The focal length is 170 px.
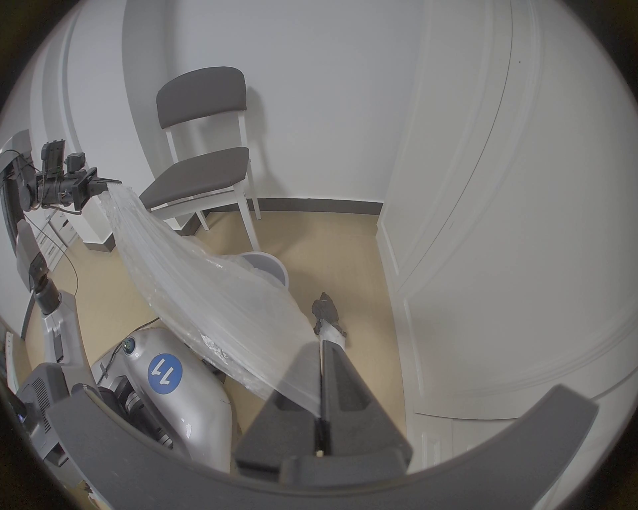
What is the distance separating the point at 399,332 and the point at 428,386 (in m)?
0.232

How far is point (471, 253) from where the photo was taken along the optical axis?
10.20 inches

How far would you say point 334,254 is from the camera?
0.831 metres

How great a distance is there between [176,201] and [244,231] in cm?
50.7

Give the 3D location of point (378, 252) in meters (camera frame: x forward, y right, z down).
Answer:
(0.851, 0.306, -0.016)

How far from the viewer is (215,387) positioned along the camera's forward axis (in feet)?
0.905

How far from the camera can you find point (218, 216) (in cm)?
100.8

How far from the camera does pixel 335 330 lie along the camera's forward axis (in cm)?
52.4

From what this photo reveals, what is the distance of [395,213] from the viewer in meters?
0.624

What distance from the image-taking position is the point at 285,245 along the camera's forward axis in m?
0.860

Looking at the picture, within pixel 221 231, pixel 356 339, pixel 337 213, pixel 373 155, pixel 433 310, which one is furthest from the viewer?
pixel 337 213

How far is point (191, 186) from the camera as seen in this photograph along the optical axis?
0.397 meters

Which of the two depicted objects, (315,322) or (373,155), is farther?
(373,155)

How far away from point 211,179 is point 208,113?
387 mm

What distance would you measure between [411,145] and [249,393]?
3.164ft

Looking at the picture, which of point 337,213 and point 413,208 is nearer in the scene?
point 413,208

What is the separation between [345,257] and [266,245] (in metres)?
0.400

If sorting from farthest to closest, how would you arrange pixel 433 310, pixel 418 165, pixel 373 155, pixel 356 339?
pixel 373 155, pixel 356 339, pixel 418 165, pixel 433 310

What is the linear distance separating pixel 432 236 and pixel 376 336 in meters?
0.402

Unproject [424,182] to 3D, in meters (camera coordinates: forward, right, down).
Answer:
(0.413, 0.298, -0.205)

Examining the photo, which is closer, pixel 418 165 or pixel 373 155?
pixel 418 165

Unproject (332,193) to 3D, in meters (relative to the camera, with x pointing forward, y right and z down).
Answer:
(0.962, 0.082, -0.363)

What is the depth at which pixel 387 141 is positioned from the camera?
27.89 inches
